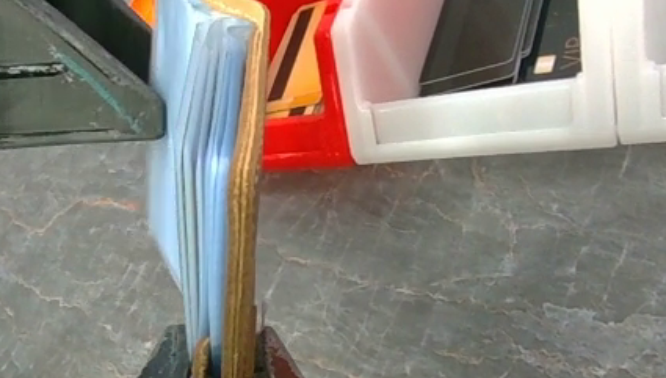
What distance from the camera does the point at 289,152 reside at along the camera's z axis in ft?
1.237

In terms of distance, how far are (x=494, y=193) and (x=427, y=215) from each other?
1.31 inches

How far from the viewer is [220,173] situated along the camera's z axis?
0.117m

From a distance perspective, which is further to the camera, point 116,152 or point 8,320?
point 116,152

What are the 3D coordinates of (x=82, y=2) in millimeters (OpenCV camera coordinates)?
(-102, -76, 272)

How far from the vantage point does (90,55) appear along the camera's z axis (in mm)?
205

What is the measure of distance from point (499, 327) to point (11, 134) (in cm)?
20.8

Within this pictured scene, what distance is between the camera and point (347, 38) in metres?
0.337

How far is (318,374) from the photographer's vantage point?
0.322 m

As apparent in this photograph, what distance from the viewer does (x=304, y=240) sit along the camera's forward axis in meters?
0.378

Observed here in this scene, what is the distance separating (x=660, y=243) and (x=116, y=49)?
0.230m

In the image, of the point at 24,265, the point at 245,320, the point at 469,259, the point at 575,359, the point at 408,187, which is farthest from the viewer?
the point at 24,265

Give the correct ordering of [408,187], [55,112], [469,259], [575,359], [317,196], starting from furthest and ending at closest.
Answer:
1. [317,196]
2. [408,187]
3. [469,259]
4. [575,359]
5. [55,112]

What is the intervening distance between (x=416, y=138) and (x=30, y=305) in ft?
1.036

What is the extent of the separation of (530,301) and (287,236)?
143mm

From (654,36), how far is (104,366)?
0.328 m

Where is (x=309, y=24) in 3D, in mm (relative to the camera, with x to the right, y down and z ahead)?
(-18, -111, 480)

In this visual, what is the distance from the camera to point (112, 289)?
0.435 metres

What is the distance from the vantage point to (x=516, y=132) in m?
0.308

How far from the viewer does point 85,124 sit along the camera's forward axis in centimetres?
20.9

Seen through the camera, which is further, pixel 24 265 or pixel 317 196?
pixel 24 265

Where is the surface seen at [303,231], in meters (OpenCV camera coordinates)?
(-0.017, 0.024, 0.382)

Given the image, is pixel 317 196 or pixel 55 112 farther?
pixel 317 196
